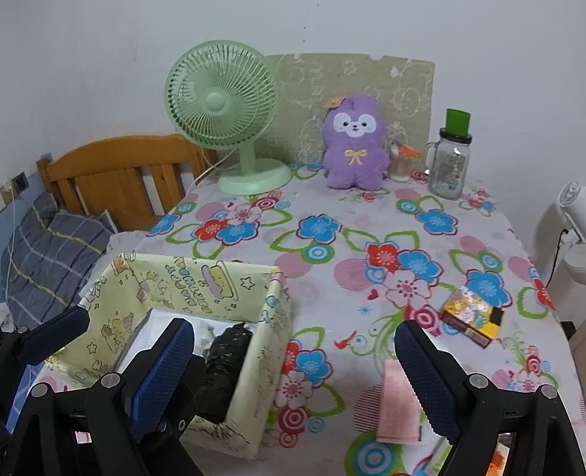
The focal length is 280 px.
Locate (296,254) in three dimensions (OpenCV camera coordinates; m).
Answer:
(0.005, 0.025, 0.418)

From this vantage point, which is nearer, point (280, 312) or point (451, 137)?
point (280, 312)

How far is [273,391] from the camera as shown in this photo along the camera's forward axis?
0.227 meters

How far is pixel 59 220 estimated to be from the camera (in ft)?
2.714

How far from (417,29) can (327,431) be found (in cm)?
73.9

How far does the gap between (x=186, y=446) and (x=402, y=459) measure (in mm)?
199

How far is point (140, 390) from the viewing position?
0.065m

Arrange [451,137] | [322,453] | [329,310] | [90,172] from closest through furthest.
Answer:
[322,453] < [329,310] < [451,137] < [90,172]

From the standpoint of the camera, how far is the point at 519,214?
637 mm

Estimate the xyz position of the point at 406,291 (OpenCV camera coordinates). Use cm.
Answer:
(14.8, 6.9, 33.9)

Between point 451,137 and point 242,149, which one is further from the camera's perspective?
point 242,149

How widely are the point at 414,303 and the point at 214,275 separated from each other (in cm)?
24.3

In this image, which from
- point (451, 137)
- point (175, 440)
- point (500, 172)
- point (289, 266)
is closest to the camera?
point (175, 440)

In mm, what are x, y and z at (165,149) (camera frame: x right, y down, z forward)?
(-373, -262, 730)

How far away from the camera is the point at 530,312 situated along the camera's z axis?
277 millimetres

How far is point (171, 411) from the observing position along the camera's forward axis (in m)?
0.081

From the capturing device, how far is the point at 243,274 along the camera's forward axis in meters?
0.256

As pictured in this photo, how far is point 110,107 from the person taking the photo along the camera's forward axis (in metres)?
0.700

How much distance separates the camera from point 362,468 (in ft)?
0.574

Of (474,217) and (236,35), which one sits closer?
(474,217)

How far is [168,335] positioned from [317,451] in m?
0.193

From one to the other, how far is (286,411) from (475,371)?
207 mm

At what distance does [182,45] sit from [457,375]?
0.822 metres
